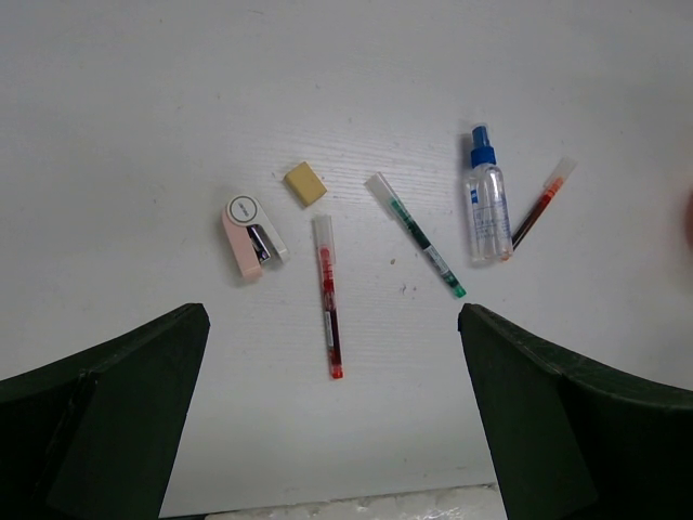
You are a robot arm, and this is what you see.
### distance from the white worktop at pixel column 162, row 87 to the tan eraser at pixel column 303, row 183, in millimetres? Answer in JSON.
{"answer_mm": 137}

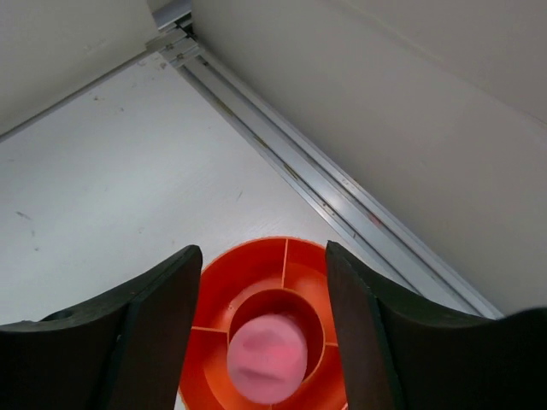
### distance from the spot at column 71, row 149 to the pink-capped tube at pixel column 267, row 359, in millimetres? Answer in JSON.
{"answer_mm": 388}

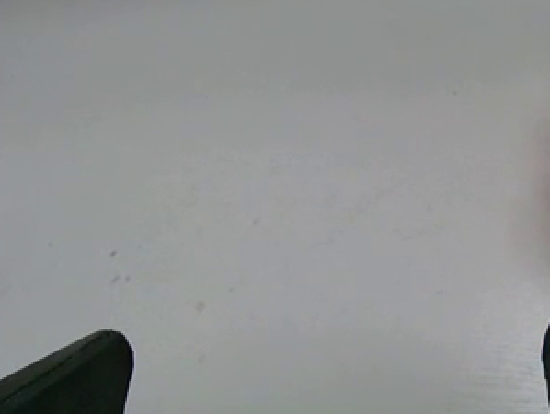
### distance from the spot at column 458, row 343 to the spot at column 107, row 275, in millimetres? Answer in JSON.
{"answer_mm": 305}

